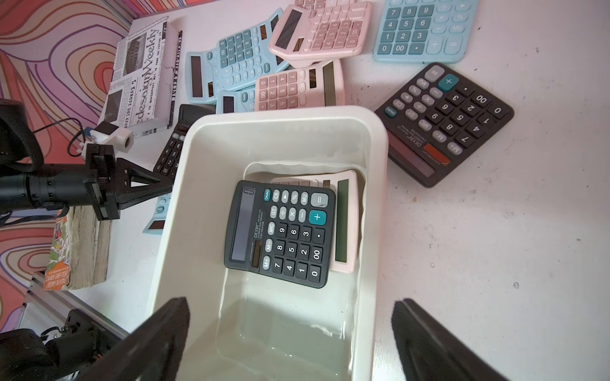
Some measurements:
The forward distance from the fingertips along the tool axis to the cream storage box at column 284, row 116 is 15cm.
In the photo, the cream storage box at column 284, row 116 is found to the left of the gripper.
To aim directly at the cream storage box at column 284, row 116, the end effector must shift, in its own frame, up.
